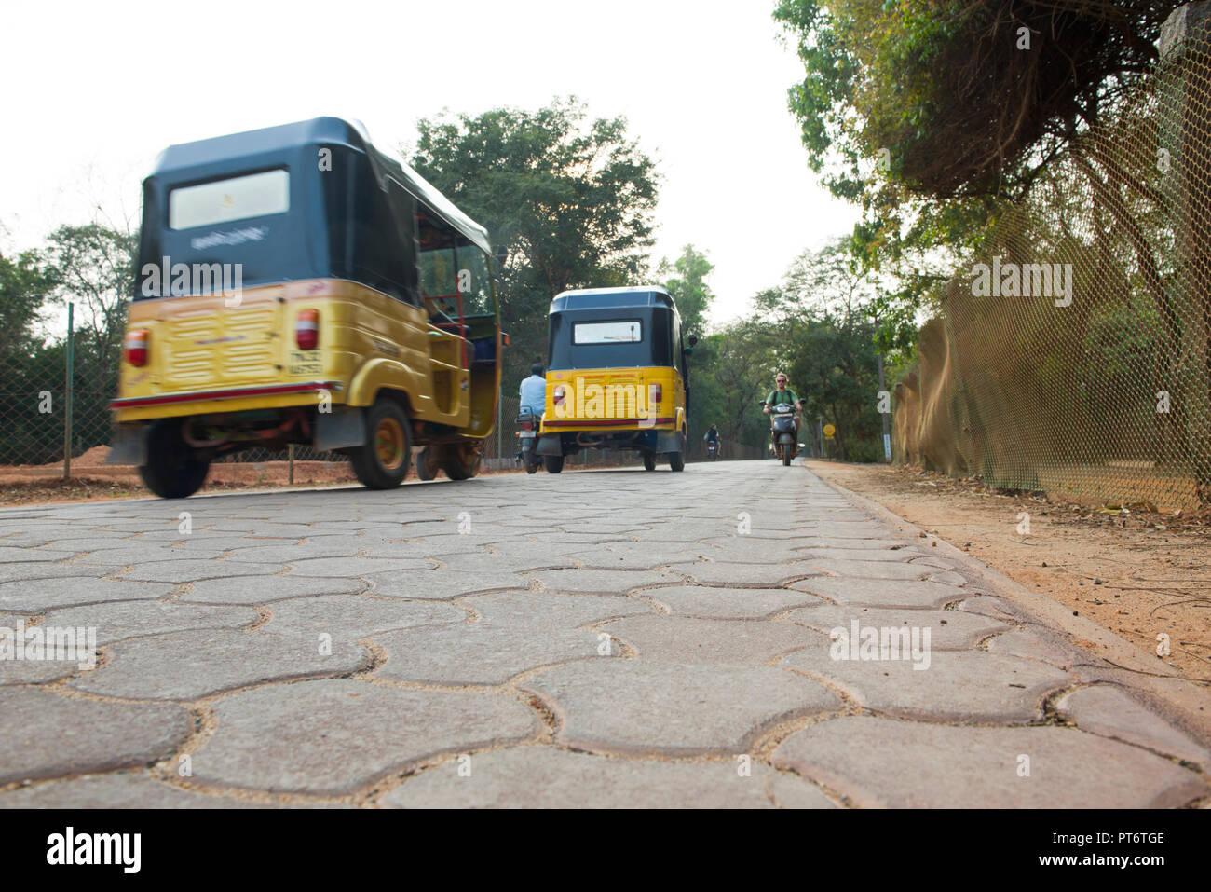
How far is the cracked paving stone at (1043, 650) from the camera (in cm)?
212.1
